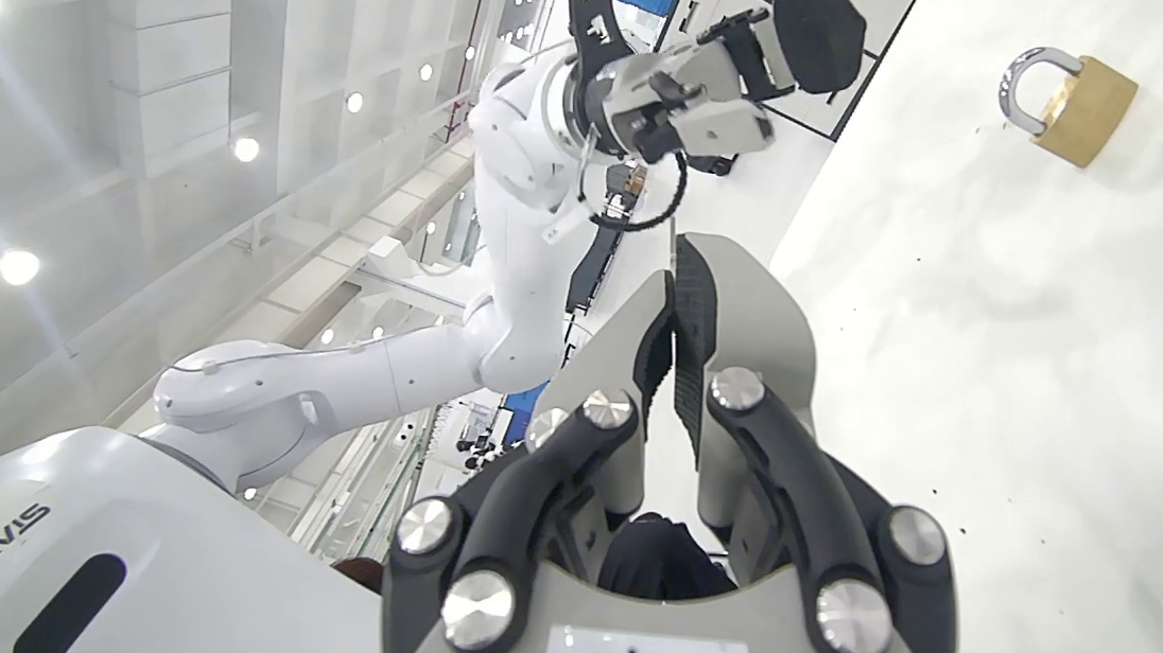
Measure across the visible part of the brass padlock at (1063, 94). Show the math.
True size ≈ 4.1 cm
Edges: (1036, 142), (1085, 57)
Size in the image = √((1085 - 1036)² + (142 - 57)²) = 98 px
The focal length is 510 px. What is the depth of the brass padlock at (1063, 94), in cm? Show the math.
Distance from the camera = focal length · true size / size in the image = 510 · 4.1 / 98 = 21.3 cm
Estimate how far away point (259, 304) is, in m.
4.36
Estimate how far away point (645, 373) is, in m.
0.10
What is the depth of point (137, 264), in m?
3.24
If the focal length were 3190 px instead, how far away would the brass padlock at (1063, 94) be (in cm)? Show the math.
Distance from the camera = focal length · true size / size in the image = 3190 · 4.1 / 98 = 133.5 cm
